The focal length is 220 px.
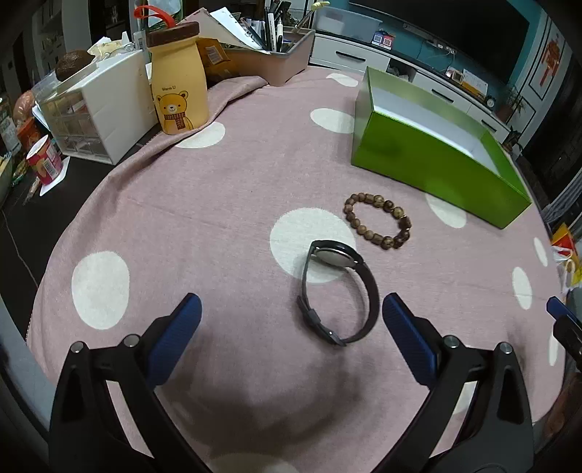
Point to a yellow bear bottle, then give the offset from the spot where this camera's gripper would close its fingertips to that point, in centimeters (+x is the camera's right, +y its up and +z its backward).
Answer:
(178,80), offset (-12.4, 20.1, -5.3)

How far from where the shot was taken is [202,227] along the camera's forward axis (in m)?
0.18

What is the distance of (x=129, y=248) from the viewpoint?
155mm

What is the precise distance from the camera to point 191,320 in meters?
0.10

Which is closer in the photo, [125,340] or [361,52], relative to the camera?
[125,340]

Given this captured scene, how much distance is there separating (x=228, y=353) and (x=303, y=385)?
2.14 inches

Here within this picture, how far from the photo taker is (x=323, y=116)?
0.964ft

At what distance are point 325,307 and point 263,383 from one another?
0.07 meters

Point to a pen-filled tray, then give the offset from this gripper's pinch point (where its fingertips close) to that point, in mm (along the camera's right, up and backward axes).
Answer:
(269, 51), offset (-35, 335, -155)

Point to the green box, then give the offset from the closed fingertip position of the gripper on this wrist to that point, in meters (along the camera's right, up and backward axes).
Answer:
(429, 164), offset (0.153, 0.108, -0.074)

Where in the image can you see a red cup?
(46, 160)

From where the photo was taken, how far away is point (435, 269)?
0.602 ft

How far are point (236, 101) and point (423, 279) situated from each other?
0.34 metres

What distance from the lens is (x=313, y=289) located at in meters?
0.16

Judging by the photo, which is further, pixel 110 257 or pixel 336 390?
pixel 110 257

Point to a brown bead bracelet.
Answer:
[378, 220]

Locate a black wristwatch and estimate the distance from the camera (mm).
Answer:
(337, 291), 163 mm

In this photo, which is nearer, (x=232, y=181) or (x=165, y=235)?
(x=165, y=235)

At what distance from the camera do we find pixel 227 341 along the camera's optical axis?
0.13 meters

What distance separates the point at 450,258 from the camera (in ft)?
0.63

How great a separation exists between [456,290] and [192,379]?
9.54 inches

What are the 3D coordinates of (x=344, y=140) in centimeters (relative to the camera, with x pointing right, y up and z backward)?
(6.9, 11.5, -26.6)

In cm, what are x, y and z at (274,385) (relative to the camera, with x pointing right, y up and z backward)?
(-1.1, -10.2, -12.2)
